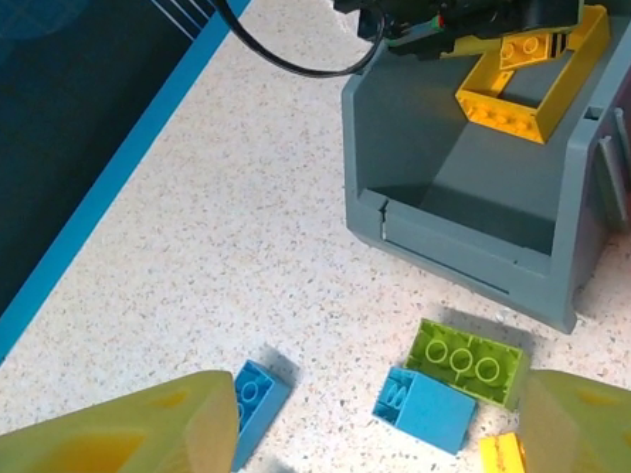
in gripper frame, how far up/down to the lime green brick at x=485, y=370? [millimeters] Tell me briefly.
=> Move the gripper 152mm down.
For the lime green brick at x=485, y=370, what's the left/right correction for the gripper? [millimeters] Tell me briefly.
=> Approximately 62mm to the right.
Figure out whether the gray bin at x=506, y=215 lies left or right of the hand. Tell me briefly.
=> From what I can see, right.
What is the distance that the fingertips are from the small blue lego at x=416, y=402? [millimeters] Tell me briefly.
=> 220mm.
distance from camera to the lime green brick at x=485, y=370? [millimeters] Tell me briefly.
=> Maybe 308mm.
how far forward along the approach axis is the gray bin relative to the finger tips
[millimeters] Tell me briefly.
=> Estimated 253mm.
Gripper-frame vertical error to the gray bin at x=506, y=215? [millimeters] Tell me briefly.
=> Move 103mm down.
